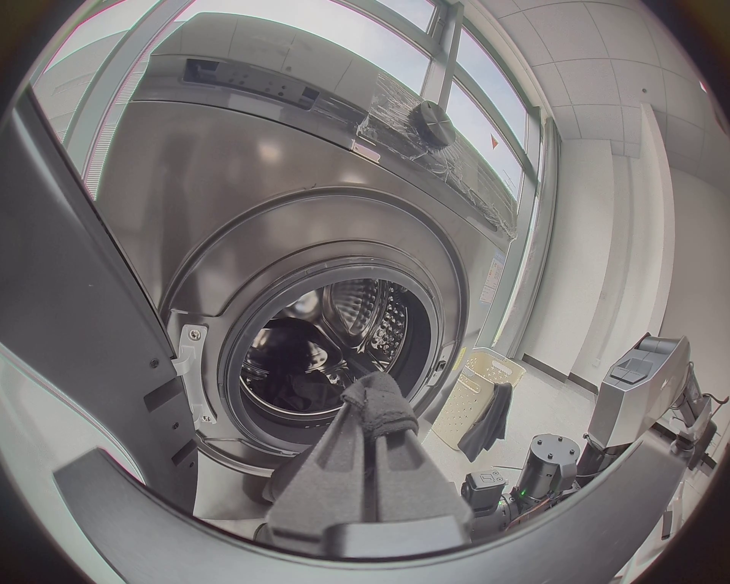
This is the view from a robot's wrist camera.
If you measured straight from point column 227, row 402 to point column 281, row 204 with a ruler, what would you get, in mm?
212
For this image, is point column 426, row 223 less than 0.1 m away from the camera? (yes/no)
No.
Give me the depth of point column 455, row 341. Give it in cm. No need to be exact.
35
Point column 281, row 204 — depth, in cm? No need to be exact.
15
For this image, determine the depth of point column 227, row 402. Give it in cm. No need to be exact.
17
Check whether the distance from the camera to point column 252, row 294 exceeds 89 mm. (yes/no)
Yes.
